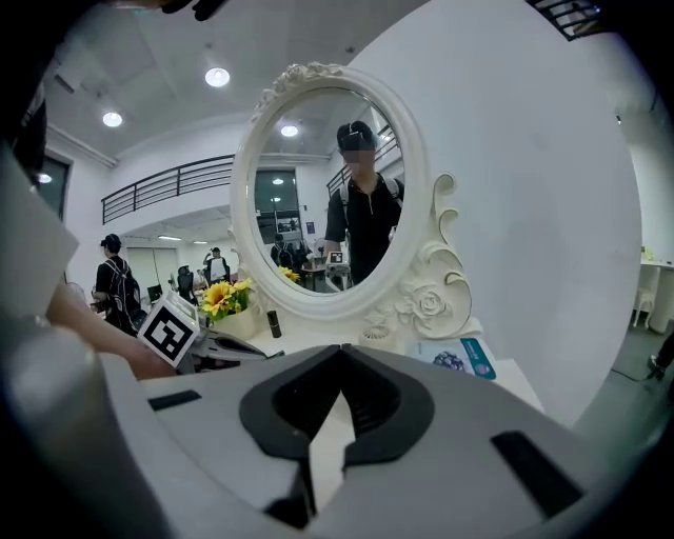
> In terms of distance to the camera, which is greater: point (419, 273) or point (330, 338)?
point (330, 338)
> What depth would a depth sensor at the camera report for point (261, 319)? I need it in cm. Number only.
46.3
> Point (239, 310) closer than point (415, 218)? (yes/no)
no
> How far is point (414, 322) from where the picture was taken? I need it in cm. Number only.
29.2
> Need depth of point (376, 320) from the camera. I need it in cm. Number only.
32.9
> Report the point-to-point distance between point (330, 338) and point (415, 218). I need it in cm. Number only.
32.4
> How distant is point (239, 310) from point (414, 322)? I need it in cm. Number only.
44.3
